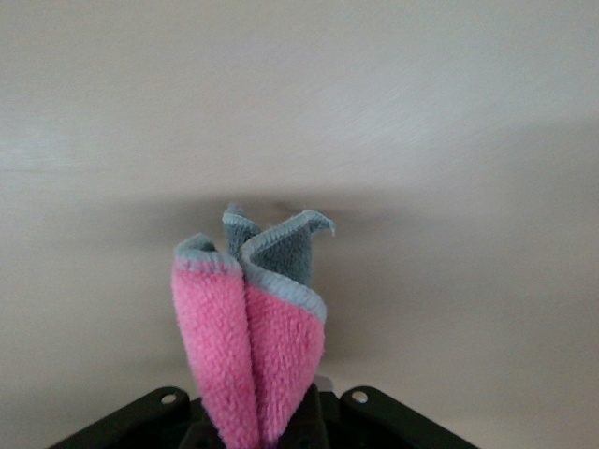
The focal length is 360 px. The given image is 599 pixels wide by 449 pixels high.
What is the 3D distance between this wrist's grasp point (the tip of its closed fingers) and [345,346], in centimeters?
7.7

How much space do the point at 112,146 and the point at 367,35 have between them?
164 millimetres

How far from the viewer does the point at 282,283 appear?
103 mm

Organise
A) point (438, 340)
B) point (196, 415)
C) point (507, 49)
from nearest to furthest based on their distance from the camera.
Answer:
1. point (196, 415)
2. point (507, 49)
3. point (438, 340)

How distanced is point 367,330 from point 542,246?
11.5 centimetres

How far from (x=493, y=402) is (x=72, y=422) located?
283mm

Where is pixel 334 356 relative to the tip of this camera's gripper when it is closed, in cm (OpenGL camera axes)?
(3.2, -2.4, -6.6)

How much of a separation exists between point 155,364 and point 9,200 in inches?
5.54

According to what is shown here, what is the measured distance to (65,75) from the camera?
0.215 m

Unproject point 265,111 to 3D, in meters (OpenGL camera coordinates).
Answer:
(-0.021, 0.066, -0.210)

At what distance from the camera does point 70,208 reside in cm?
22.7

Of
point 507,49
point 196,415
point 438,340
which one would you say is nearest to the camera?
point 196,415

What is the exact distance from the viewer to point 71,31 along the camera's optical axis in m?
0.211

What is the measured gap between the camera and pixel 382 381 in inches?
9.07

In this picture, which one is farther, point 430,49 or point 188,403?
point 430,49

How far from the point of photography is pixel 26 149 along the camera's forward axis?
223 millimetres

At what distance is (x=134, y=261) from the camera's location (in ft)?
0.753

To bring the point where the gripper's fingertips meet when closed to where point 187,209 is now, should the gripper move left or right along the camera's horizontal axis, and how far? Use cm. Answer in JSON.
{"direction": "left", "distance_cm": 5.9}

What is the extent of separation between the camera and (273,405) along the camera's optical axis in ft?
0.308

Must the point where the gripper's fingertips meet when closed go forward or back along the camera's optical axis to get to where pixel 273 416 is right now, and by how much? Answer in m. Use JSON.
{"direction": "back", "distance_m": 0.071}

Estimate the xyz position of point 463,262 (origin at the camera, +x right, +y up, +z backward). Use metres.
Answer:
(0.097, -0.022, -0.216)

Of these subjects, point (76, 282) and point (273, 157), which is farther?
point (76, 282)

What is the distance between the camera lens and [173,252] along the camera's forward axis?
0.227m

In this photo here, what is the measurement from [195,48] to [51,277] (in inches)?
6.79

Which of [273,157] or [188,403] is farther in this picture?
[273,157]

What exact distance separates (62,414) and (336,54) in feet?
0.978

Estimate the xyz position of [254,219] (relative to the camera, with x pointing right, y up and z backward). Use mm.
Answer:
(-29, 4, -221)
